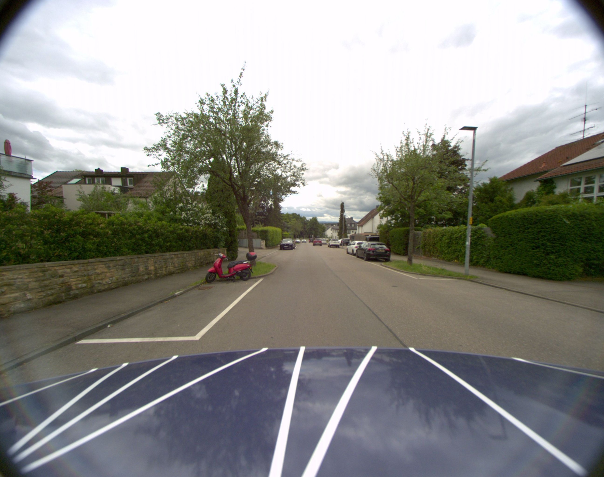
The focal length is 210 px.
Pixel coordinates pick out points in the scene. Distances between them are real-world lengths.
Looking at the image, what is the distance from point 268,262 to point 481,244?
13033mm

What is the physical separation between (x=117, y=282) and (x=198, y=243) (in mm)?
5437

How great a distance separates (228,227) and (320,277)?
869cm

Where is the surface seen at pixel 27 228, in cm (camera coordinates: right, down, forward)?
(-584, -26, 449)

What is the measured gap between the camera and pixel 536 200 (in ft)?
50.6

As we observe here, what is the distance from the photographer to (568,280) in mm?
7360

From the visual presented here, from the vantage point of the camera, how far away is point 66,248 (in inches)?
204

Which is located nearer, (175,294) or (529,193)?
(175,294)

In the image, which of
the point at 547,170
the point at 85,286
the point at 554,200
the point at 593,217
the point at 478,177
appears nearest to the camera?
the point at 85,286

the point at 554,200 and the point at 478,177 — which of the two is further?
the point at 554,200

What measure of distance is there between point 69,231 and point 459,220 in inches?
1164

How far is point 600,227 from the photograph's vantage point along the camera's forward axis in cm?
694

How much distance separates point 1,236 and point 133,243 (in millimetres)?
3526

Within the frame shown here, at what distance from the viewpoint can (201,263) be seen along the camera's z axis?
37.7ft

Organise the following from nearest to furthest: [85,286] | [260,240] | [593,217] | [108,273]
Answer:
[85,286], [108,273], [593,217], [260,240]

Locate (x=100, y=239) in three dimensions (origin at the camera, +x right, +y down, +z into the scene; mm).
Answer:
(-5802, -40, 6068)

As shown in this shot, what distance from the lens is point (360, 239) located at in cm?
3627

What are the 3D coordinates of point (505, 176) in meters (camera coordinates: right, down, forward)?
(20.03, -6.38, 21.03)

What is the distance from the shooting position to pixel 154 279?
7.94 metres

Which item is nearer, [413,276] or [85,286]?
[85,286]

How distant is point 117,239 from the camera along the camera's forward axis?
670 cm

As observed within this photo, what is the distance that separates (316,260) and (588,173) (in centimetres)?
1732

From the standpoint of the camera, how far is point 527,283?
803 centimetres
